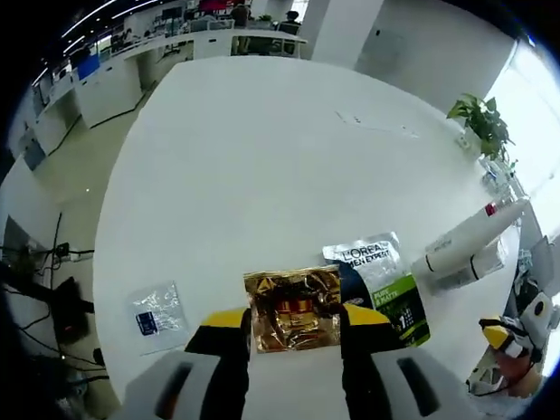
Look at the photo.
### What's the distance to point 165,101 from the camera position? [centimeters] A rough figure will do.
33 cm

### Tell me the distance from the viewpoint to the green-and-black sachet located at 384,286. [centimeters] A rough figure will do.
18 cm

### Tell me how far into the scene point 216,267 sits, measured from the camera. [centimeters] A rough figure will do.
17 cm

### What is the distance between the camera and the gold foil sachet located at 293,310? [centimeters] A rough figure will do.
11 cm

